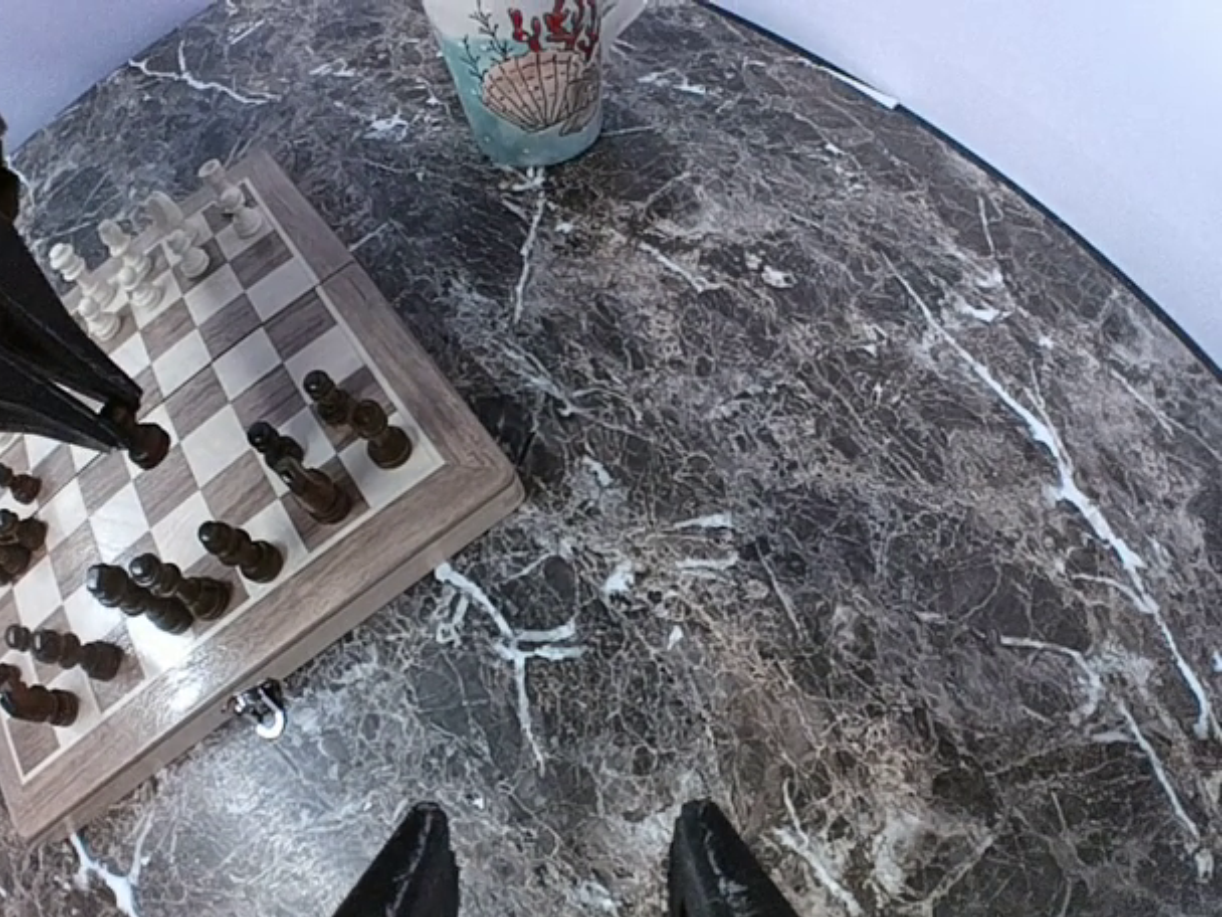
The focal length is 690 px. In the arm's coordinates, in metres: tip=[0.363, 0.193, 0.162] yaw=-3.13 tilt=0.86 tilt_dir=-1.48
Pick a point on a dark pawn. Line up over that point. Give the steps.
Dark pawn: pixel (260, 562)
Going straight down, the gripper lands at: (604, 795)
Offset right in the image ≈ -0.127 m
Offset up in the image ≈ 0.082 m
Image right, in the arm's axes = (cos(yaw), sin(yaw)) = (cos(-3.13), sin(-3.13)) = (-1.000, -0.012)
Image up, in the arm's axes = (-sin(yaw), cos(yaw)) = (0.012, -1.000)
Move = offset right * image right + offset up * image up = -0.127 * (-1.000, -0.012) + 0.082 * (0.012, -1.000) = (0.128, -0.080) m
New position = tip + move = (0.363, 0.193) + (0.128, -0.080) = (0.491, 0.113) m
Length of the move = sqrt(0.128^2 + (-0.080)^2) = 0.151 m
Lined up to begin with (within 0.02 m)? 0.151 >= 0.02, so no
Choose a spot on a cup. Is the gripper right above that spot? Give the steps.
Cup: pixel (523, 59)
Going straight down, the gripper lands at: (604, 795)
Offset right in the image ≈ -0.023 m
Offset up in the image ≈ 0.307 m
Image right, in the arm's axes = (cos(yaw), sin(yaw)) = (cos(-3.13), sin(-3.13)) = (-1.000, -0.012)
Image up, in the arm's axes = (-sin(yaw), cos(yaw)) = (0.012, -1.000)
Move = offset right * image right + offset up * image up = -0.023 * (-1.000, -0.012) + 0.307 * (0.012, -1.000) = (0.027, -0.307) m
New position = tip + move = (0.363, 0.193) + (0.027, -0.307) = (0.390, -0.114) m
Length of the move = sqrt(0.027^2 + (-0.307)^2) = 0.308 m
Lined up (within 0.02 m)? 0.308 >= 0.02, so no
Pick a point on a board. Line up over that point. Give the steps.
Board: pixel (282, 306)
Going straight down, the gripper lands at: (604, 795)
Offset right in the image ≈ -0.147 m
Offset up in the image ≈ 0.212 m
Image right, in the arm's axes = (cos(yaw), sin(yaw)) = (cos(-3.13), sin(-3.13)) = (-1.000, -0.012)
Image up, in the arm's axes = (-sin(yaw), cos(yaw)) = (0.012, -1.000)
Move = offset right * image right + offset up * image up = -0.147 * (-1.000, -0.012) + 0.212 * (0.012, -1.000) = (0.150, -0.210) m
New position = tip + move = (0.363, 0.193) + (0.150, -0.210) = (0.513, -0.017) m
Length of the move = sqrt(0.150^2 + (-0.210)^2) = 0.258 m
Lined up to begin with (within 0.02 m)? 0.258 >= 0.02, so no
